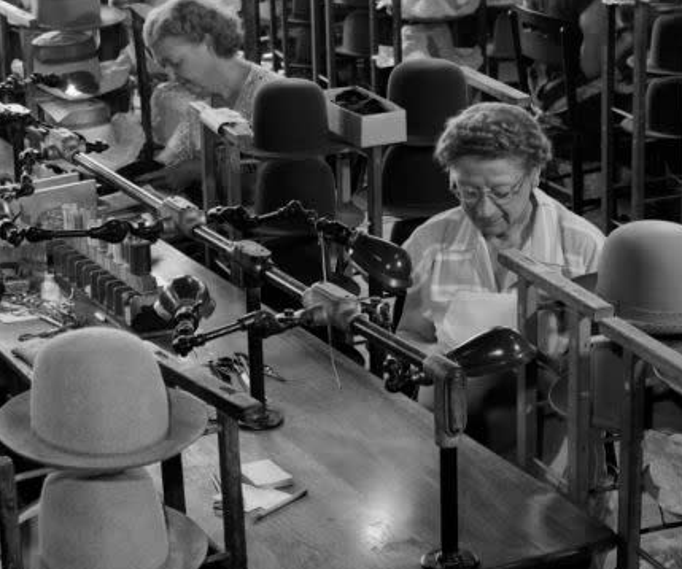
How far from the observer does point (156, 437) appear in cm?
304

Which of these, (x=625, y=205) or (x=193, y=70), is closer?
(x=193, y=70)

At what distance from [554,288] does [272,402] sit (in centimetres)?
82

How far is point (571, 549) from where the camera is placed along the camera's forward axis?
351cm

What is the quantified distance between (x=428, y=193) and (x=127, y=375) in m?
2.97

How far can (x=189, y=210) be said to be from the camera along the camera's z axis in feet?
12.9

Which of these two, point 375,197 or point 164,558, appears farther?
point 375,197

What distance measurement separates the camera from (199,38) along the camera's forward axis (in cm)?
596

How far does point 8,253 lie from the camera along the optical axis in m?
5.03

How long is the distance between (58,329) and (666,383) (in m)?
1.76

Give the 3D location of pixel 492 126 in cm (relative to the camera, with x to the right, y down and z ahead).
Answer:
(35, -36, 443)

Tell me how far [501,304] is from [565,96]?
4024 mm

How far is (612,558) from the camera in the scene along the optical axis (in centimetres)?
446

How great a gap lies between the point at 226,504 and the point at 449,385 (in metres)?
0.42

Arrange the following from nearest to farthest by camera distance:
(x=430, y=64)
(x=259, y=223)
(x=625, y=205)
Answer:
(x=259, y=223) → (x=430, y=64) → (x=625, y=205)

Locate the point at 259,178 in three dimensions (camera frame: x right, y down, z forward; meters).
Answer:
(-0.22, -0.29, 5.17)

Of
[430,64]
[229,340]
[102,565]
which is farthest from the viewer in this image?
[430,64]

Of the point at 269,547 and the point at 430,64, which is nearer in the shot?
the point at 269,547

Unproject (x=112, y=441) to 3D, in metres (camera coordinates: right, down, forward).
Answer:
(-0.36, 0.25, 2.99)

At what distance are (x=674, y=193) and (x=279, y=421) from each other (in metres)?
3.94

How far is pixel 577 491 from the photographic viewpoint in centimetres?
371

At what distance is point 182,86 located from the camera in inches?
245

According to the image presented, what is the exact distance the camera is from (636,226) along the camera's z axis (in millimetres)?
3729
